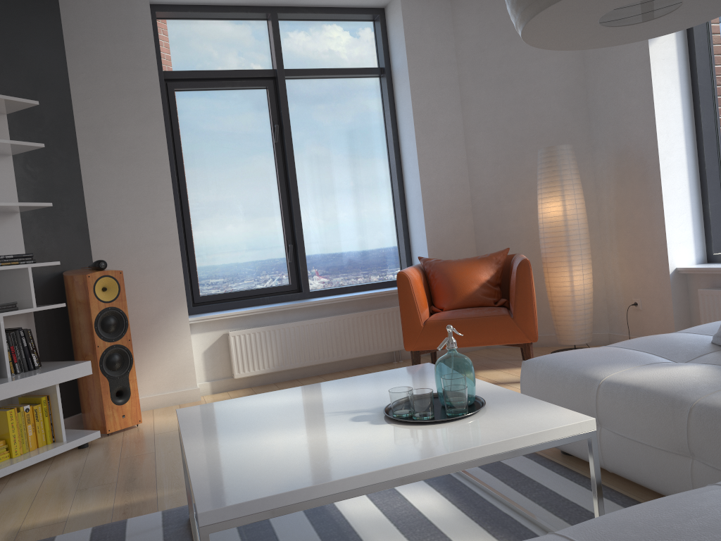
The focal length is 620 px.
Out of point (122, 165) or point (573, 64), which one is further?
point (573, 64)

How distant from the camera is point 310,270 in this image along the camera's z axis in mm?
5307

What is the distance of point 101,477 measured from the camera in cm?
308

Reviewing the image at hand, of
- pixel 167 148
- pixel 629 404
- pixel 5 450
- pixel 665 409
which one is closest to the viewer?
pixel 665 409

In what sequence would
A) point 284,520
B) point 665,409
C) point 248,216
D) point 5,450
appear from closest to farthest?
point 665,409 → point 284,520 → point 5,450 → point 248,216

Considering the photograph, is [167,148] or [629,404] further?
[167,148]

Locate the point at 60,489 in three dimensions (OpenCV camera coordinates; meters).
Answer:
(-1.43, 1.05, 2.98)

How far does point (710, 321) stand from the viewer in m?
4.05

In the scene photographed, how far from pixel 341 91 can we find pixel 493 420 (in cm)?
411

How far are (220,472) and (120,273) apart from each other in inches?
102

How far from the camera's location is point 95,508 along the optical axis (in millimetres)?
2695

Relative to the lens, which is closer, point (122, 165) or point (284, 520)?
point (284, 520)

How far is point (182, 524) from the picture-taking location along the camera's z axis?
2393 millimetres

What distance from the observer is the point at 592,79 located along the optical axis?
473 centimetres

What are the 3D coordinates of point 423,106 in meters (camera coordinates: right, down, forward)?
(0.52, -1.35, 5.13)

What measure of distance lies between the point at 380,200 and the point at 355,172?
1.08 ft

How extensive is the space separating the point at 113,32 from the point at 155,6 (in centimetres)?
56

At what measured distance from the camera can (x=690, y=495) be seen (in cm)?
127

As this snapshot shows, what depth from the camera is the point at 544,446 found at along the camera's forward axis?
1.70m

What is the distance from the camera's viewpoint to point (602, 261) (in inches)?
192

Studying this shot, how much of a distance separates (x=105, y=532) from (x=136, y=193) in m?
2.62

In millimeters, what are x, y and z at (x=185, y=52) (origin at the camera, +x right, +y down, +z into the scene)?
(-1392, -1733, 4966)

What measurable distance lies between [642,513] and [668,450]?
91cm
